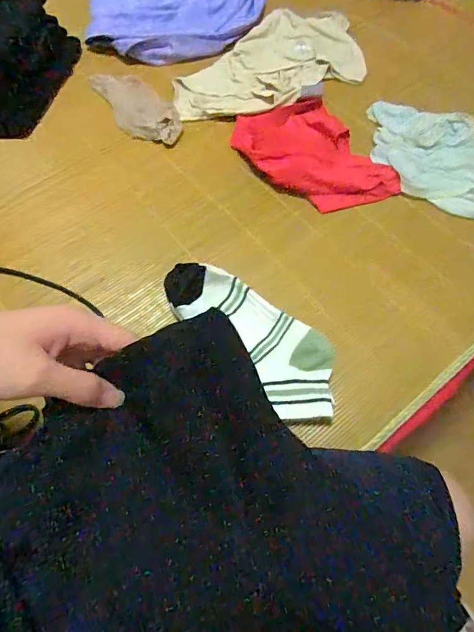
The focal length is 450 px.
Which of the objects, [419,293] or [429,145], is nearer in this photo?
[419,293]

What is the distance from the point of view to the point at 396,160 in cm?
56.2

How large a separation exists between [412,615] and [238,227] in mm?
408

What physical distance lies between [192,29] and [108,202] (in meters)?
0.341

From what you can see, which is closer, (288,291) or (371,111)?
(288,291)

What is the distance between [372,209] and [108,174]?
349 mm

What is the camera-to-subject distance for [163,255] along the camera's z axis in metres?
0.531

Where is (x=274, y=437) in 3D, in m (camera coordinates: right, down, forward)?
(0.030, 0.096, 0.359)

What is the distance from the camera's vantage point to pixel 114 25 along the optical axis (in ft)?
2.363

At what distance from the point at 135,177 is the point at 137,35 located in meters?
0.278

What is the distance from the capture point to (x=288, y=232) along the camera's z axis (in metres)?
0.539

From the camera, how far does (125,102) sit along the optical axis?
0.645 m

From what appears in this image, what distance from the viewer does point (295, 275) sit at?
0.518m

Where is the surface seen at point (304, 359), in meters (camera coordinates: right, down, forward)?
(0.070, 0.044, 0.456)

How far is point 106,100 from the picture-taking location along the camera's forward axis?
25.78 inches

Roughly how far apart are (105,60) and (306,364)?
22.99 inches

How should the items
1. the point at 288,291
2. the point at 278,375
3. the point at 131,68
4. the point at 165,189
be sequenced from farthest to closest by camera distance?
the point at 131,68
the point at 165,189
the point at 288,291
the point at 278,375

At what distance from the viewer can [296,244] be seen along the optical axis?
53.4cm

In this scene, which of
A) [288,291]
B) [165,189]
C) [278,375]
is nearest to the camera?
[278,375]

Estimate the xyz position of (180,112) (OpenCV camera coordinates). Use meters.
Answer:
(-0.080, -0.291, 0.632)

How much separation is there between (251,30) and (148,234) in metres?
0.420

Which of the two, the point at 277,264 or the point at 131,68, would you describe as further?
the point at 131,68

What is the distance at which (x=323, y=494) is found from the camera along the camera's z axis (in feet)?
1.117
